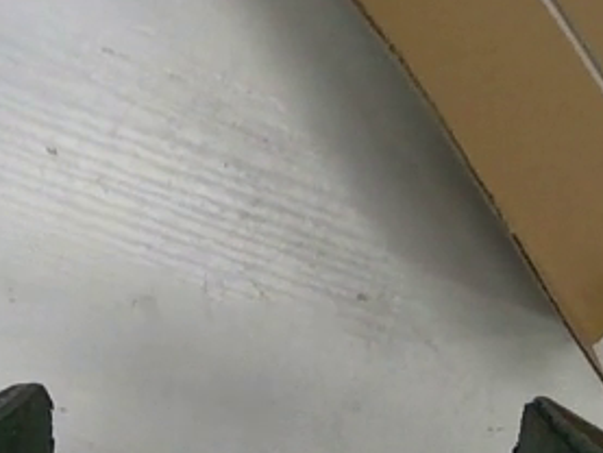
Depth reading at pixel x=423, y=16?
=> 29.4 cm
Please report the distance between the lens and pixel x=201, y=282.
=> 27.8 cm
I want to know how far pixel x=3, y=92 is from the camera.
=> 27.1 cm
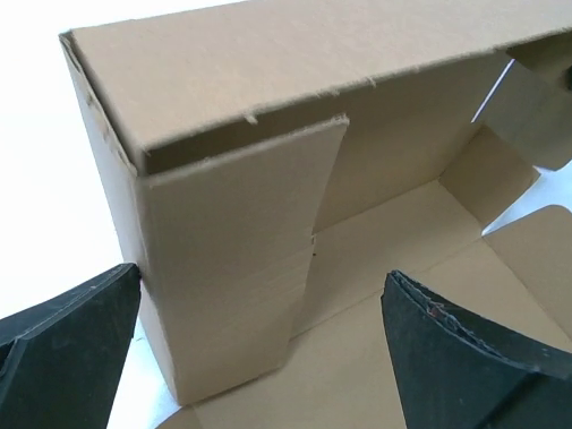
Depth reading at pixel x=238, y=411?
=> 24.9 cm
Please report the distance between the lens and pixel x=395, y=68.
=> 13.7 cm
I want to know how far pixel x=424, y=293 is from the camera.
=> 11.7 cm
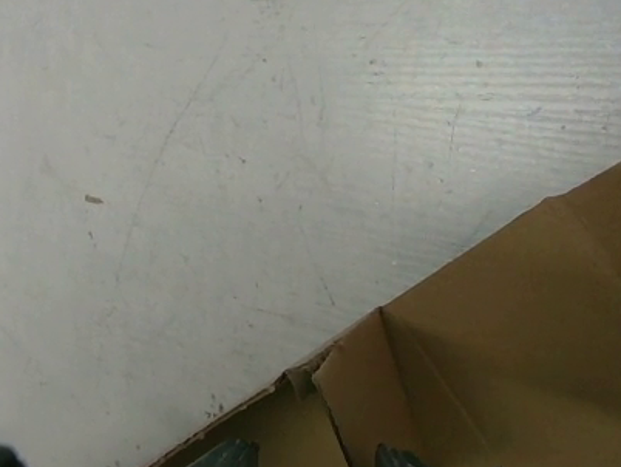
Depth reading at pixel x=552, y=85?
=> 16.5 cm
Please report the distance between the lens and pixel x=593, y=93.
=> 16.0 cm
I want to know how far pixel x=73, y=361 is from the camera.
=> 32.9 cm
